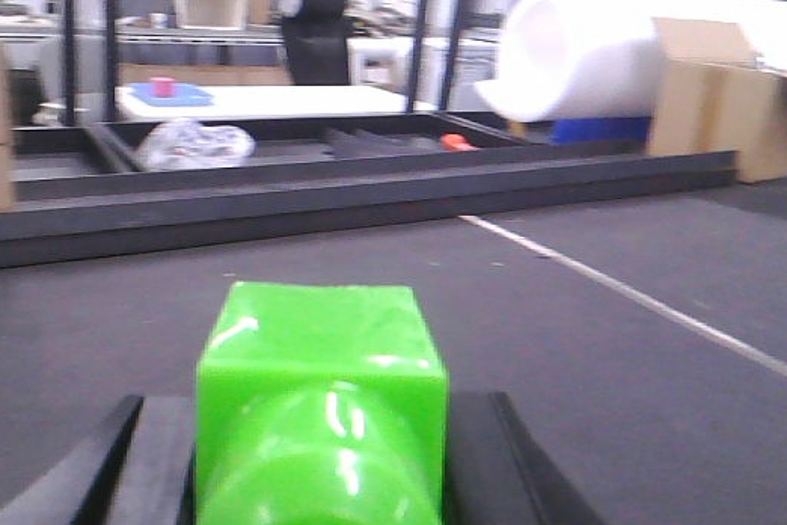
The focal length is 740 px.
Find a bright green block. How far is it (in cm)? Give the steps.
Position in the image: (321, 377)
Opposite edges: (196, 454), (442, 454)
Size in the image = 442 - 196 = 246 px
True size ≈ 3.4 cm
Depth = focal length * true size / size in the image = 740 * 3.4 / 246 = 10.2 cm
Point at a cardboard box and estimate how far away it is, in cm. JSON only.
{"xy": [719, 104], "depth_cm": 165.8}
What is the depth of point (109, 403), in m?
0.710
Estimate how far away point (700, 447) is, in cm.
70.6
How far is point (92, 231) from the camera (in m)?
0.988
